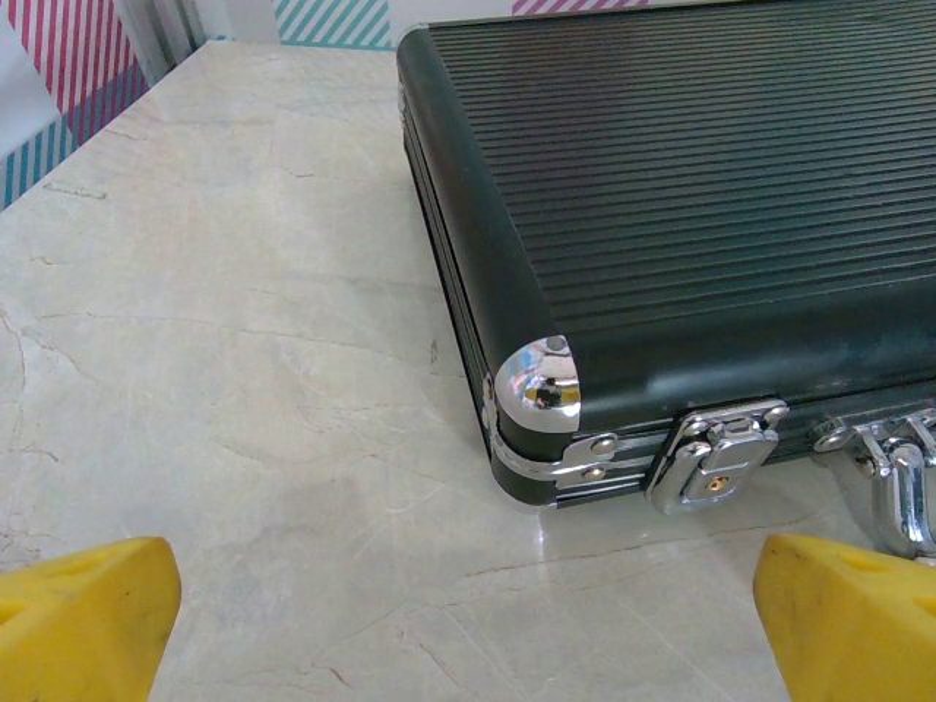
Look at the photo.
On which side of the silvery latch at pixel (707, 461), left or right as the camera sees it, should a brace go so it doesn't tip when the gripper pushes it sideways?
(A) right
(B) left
(A) right
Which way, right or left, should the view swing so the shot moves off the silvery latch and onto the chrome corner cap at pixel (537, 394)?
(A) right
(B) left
(B) left
